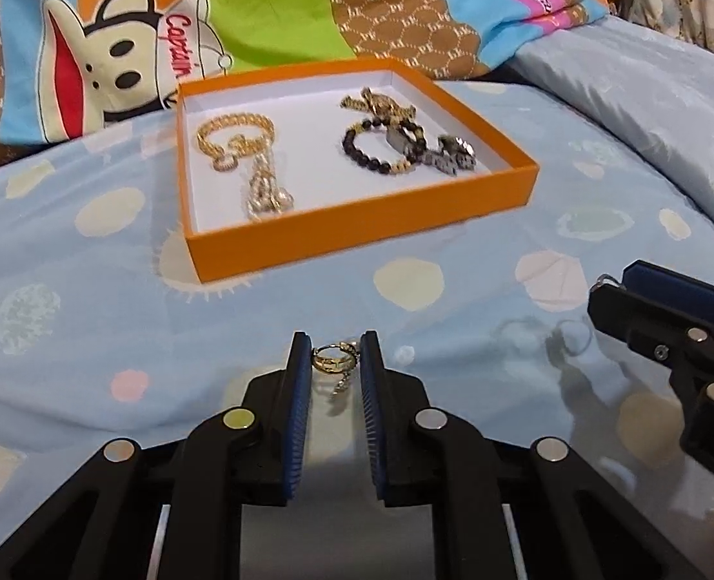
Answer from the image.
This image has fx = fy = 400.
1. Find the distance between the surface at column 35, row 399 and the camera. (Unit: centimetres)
about 13.5 cm
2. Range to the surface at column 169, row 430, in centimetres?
about 13.9 cm
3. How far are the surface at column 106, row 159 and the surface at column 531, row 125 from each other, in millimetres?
about 364 mm
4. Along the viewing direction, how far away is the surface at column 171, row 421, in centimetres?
about 14.2 cm
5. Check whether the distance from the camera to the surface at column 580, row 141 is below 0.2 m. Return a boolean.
false
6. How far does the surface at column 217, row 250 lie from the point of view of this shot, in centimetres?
about 17.2 cm
